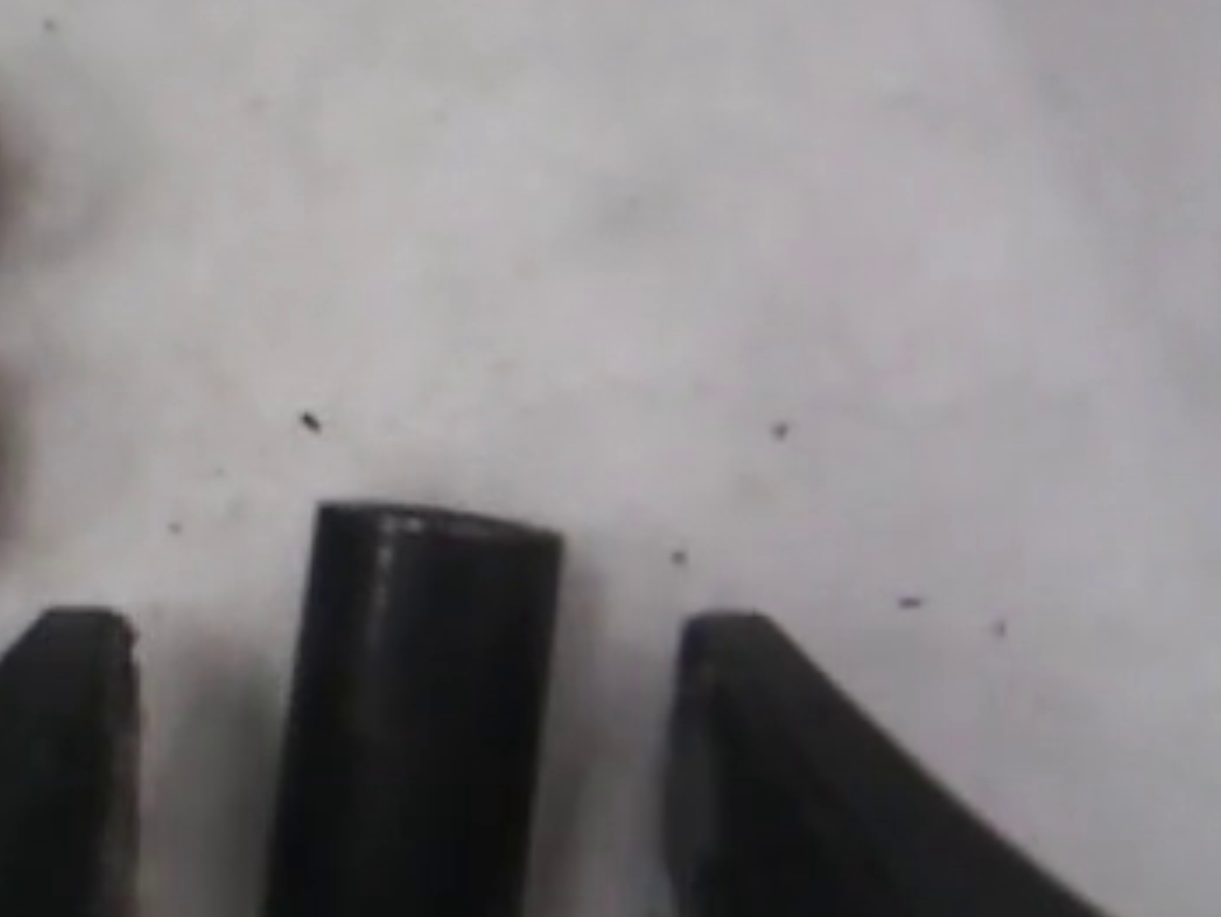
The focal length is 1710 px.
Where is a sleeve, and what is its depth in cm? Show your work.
Pixel: (407, 778)
Opposite edges: (281, 765), (535, 796)
Span in the image = sqrt((535 - 281)^2 + (796 - 765)^2) = 256 px
Real span ≈ 1.8 cm
Distance from the camera = focal length * real span / span in the image = 1710 * 1.8 / 256 = 12.0 cm
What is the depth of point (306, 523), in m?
0.137
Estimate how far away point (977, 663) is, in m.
0.128
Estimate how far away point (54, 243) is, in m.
0.142
